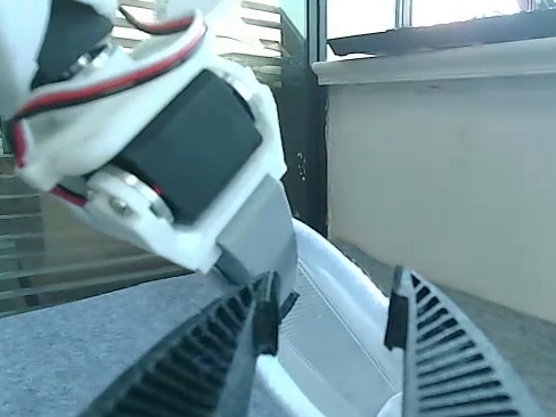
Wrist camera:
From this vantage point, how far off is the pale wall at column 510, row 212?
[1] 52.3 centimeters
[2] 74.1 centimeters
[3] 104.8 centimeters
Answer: 1
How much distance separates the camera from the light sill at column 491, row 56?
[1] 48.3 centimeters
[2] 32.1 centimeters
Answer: 1
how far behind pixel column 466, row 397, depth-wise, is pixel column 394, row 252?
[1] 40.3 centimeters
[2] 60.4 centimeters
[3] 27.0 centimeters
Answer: 2
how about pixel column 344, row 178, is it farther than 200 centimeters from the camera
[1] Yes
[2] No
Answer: 2
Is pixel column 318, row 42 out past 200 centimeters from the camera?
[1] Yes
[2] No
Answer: 2
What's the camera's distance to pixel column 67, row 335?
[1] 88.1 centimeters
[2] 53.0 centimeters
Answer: 2
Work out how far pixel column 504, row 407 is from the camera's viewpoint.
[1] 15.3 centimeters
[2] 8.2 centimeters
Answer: 2
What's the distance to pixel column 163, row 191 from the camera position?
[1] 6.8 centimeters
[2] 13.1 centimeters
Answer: 2
